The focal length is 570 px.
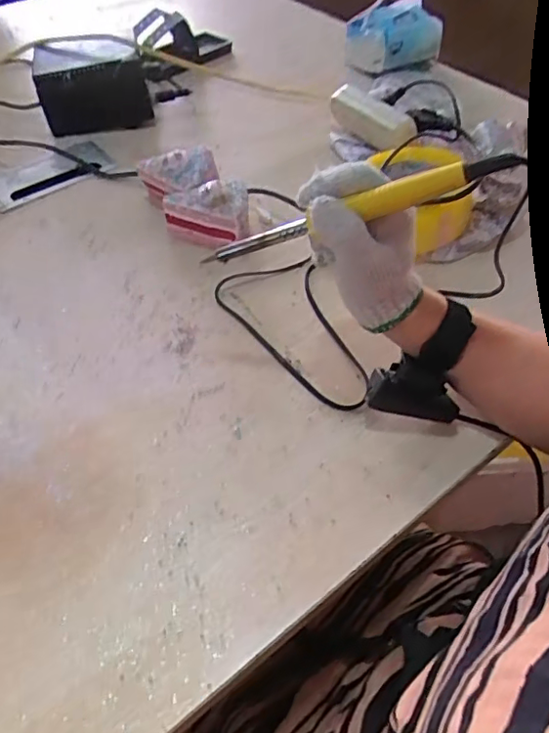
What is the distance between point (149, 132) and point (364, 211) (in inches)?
20.49

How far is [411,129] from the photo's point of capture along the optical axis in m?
0.688

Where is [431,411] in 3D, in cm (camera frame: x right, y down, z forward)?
(12.6, 3.6, 45.8)

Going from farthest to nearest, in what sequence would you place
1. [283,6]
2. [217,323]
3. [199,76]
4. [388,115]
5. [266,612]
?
[283,6], [199,76], [388,115], [217,323], [266,612]

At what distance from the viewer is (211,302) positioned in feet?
1.880

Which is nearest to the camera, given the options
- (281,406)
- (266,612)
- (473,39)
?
(266,612)

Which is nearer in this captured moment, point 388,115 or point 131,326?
point 131,326

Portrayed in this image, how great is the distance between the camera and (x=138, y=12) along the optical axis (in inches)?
44.14

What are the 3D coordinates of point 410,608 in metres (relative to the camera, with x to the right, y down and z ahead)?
(0.112, 0.199, 0.471)

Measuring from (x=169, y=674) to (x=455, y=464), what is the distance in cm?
25.8

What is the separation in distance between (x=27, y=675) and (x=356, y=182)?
38.5 centimetres

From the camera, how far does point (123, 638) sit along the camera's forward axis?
37.3 centimetres

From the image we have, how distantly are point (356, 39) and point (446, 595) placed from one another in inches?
31.32

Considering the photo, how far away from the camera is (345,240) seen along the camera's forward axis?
384 millimetres

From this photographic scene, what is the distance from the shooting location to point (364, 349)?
21.27 inches

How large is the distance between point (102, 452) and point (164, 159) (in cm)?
33.6

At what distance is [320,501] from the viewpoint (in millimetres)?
436

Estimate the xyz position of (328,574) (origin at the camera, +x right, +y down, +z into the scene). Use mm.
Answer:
(38, 145, 399)

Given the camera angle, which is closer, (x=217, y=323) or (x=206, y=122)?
(x=217, y=323)

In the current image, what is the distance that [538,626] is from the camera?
24.8cm

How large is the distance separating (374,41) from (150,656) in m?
0.867

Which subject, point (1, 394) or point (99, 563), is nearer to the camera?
point (99, 563)

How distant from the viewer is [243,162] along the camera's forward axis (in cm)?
73.3
